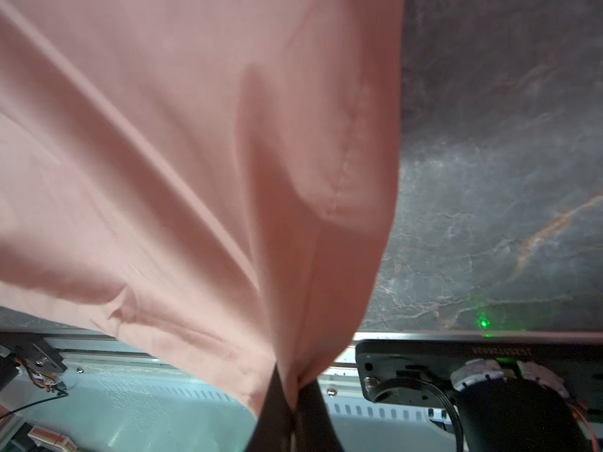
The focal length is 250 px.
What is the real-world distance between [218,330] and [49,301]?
0.556 ft

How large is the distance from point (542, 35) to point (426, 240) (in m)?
0.095

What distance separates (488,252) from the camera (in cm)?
15.1

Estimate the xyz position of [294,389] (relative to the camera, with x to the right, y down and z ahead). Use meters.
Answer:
(-0.002, 0.043, 0.073)

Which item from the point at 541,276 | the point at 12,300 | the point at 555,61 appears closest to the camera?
the point at 555,61

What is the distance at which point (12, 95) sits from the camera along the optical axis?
129mm

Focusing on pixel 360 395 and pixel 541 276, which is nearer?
pixel 541 276

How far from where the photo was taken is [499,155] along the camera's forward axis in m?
0.124

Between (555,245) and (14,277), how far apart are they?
41.6cm

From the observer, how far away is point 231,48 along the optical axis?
10.5cm

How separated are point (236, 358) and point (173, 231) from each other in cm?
12.7

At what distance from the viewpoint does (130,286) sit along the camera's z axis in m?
0.207

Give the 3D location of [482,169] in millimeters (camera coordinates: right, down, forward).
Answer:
(89, -26, 129)

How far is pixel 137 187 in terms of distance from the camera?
5.70 inches

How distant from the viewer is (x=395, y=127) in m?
0.124

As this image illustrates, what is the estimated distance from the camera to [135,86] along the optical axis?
0.119 meters

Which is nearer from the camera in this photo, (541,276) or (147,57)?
(147,57)

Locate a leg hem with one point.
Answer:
(343, 176)
